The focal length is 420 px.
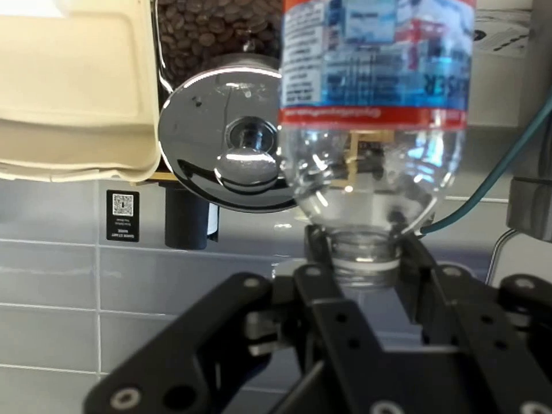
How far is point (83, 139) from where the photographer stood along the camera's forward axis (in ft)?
1.160

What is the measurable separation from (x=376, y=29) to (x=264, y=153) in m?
0.175

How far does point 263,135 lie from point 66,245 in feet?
1.558

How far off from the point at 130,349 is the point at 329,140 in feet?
2.034

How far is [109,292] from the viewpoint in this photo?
639mm

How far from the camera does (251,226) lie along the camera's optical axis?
0.605 meters

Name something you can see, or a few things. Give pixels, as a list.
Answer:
- clear plastic water bottle [374,69]

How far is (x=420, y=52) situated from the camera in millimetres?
117

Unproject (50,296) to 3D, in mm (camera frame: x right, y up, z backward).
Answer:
(-345, -137, -648)

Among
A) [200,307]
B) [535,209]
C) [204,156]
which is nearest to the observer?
[200,307]

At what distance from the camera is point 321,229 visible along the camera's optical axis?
0.507 feet

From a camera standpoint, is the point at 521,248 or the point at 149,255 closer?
the point at 521,248

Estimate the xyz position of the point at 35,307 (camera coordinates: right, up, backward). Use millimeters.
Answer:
(-369, -156, -653)

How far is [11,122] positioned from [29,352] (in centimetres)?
45.0

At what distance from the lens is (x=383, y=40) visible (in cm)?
11.7

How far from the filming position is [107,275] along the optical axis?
63.6 cm

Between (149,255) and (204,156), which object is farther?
(149,255)

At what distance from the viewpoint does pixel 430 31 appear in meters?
0.117
